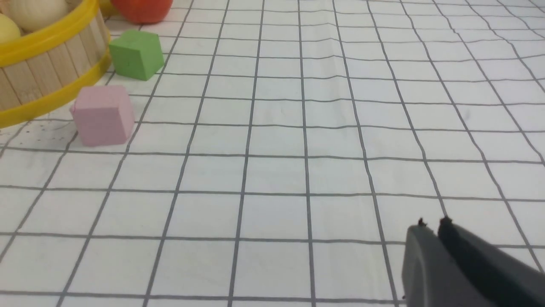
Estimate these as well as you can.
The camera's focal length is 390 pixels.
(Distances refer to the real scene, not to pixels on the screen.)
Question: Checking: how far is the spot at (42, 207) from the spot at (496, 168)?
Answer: 13.9 in

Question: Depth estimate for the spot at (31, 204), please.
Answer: 11.1 in

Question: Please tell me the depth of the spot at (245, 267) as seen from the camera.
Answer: 9.8 in

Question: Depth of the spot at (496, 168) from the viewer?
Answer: 12.6 in

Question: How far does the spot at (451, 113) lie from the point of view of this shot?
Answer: 14.8 in

